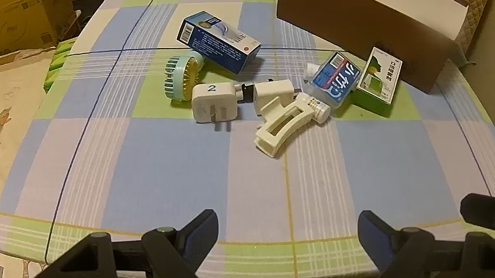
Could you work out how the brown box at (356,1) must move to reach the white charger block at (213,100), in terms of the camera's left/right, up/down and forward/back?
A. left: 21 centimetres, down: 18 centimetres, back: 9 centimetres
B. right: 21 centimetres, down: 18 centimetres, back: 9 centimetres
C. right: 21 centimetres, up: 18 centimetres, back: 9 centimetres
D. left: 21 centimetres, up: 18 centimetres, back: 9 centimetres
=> A
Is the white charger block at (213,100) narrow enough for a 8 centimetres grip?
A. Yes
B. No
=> A
